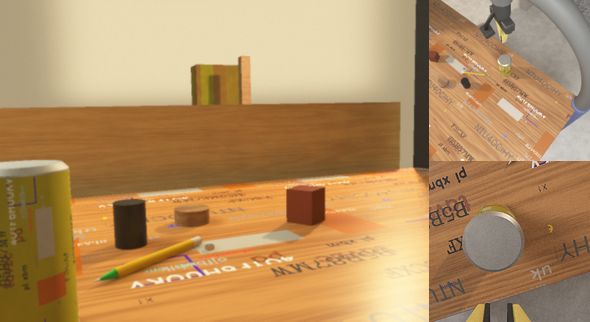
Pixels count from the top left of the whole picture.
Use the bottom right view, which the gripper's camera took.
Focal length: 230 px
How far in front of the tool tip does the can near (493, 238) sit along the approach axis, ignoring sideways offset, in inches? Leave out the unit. 5.5
